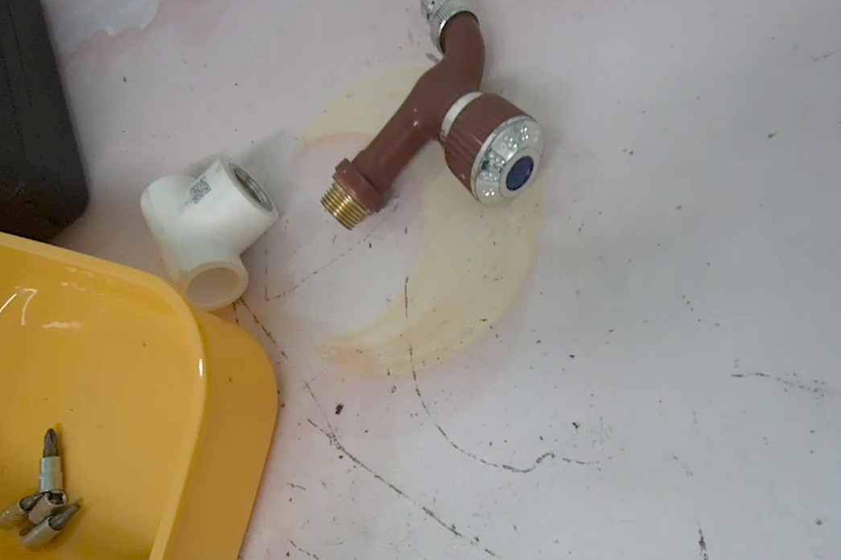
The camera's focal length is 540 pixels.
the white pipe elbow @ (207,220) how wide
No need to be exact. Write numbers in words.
fifty-nine millimetres
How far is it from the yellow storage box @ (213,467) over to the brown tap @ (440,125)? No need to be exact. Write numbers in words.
one hundred sixty-five millimetres
